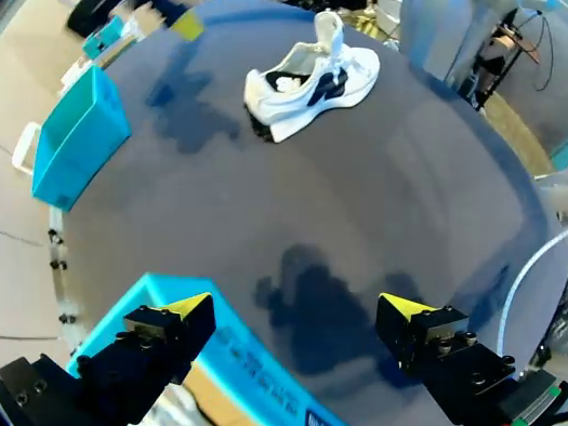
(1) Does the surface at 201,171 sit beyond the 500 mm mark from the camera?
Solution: no
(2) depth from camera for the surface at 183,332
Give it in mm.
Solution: Its depth is about 71 mm.
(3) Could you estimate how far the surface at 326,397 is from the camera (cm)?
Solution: It's about 25.2 cm away.
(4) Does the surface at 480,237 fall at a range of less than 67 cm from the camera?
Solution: yes
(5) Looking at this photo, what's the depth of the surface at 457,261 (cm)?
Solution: Close to 27.9 cm.
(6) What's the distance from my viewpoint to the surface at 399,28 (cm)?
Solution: The camera is 61.7 cm from the surface at 399,28.
